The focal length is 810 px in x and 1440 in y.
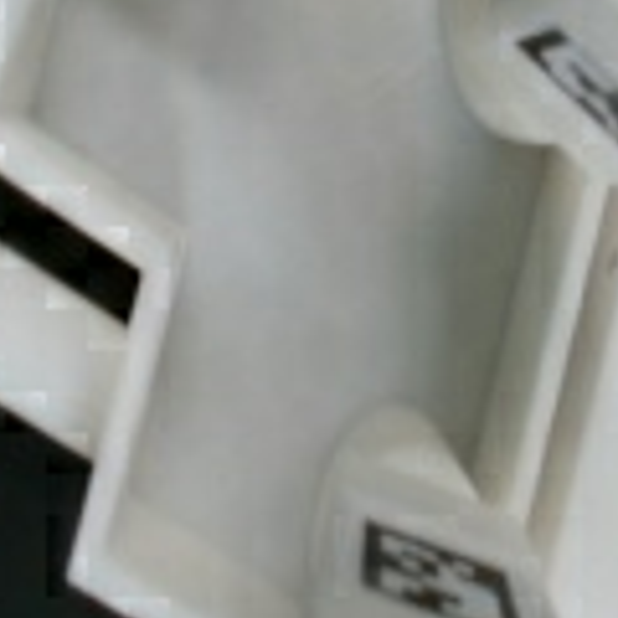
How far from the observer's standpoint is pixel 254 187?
160 mm

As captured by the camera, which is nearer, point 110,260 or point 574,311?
point 574,311

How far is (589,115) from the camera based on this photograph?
0.377ft

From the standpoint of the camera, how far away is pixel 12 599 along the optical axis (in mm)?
166

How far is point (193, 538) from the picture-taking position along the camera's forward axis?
0.534 feet

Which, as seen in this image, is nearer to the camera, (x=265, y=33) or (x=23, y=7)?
(x=23, y=7)

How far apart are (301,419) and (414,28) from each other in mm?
49

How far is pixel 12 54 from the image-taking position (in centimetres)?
13.8

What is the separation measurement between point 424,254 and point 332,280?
0.062ft

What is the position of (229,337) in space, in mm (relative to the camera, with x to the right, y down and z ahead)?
(-15, 3, 162)

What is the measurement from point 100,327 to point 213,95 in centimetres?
3.2

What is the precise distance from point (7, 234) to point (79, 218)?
0.032 m

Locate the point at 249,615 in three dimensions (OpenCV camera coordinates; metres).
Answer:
(-0.010, 0.031, 0.148)

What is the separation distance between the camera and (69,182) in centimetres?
13.5

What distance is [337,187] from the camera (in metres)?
0.161

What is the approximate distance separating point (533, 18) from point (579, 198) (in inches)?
1.73

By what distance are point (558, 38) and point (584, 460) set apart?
0.056 m

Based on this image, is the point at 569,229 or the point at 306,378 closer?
the point at 569,229

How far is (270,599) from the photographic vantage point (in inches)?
6.23

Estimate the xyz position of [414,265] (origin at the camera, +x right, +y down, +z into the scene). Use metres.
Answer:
(0.021, -0.005, 0.163)

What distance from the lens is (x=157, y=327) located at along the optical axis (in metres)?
0.139
